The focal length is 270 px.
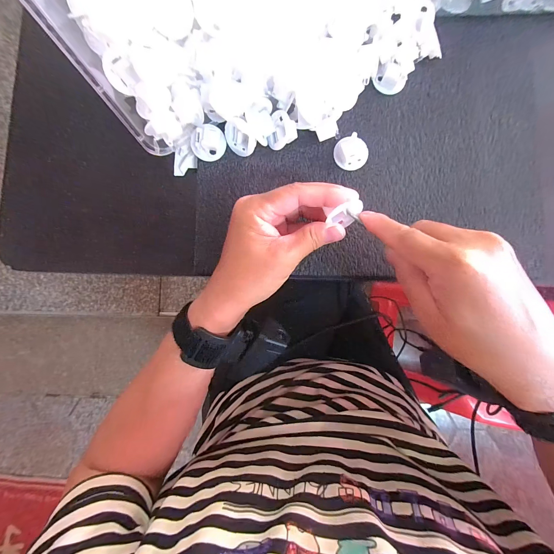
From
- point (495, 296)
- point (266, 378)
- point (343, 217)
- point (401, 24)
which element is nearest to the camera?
point (495, 296)

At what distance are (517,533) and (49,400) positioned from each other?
50.52 inches

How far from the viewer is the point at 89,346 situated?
0.983 meters

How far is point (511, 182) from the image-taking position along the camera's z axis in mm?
261

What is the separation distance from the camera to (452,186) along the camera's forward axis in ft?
0.859

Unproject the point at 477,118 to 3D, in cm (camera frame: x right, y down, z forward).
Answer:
(20.0, -15.7, 26.7)

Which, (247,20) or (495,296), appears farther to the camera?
(247,20)

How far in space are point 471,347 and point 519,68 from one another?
30.7cm

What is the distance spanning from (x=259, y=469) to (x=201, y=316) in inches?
5.55

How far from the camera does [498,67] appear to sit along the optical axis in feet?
0.905

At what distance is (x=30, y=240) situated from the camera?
1.020 feet

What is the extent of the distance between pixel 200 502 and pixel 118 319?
0.947 meters

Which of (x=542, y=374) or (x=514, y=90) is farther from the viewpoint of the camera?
(x=514, y=90)

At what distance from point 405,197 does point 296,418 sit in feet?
0.819

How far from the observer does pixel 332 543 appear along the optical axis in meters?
0.181

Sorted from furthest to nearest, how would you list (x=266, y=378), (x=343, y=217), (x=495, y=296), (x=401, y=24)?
(x=266, y=378)
(x=401, y=24)
(x=343, y=217)
(x=495, y=296)

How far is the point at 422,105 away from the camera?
27.2 centimetres

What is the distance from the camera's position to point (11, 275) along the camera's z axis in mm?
1039

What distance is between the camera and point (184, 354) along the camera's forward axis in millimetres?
221

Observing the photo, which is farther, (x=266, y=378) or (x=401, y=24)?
(x=266, y=378)

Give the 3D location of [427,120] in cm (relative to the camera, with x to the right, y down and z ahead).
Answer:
(15.1, -15.7, 27.1)

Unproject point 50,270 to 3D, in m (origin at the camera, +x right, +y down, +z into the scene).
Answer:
(-0.291, -0.009, 0.345)

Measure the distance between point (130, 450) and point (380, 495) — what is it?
0.706 feet
